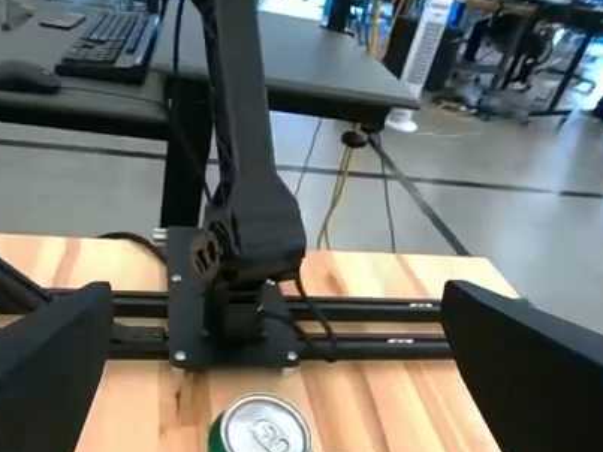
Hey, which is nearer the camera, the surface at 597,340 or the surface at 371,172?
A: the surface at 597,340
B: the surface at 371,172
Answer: A
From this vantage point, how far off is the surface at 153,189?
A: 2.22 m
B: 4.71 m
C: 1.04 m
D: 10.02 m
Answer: A
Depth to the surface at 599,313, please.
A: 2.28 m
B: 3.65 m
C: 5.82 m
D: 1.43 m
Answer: A
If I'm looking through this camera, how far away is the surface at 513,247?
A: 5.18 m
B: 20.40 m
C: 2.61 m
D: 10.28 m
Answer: C
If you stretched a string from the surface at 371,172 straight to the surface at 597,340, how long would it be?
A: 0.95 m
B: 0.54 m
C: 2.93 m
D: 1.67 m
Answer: C
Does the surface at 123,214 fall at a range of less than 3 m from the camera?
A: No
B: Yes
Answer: B
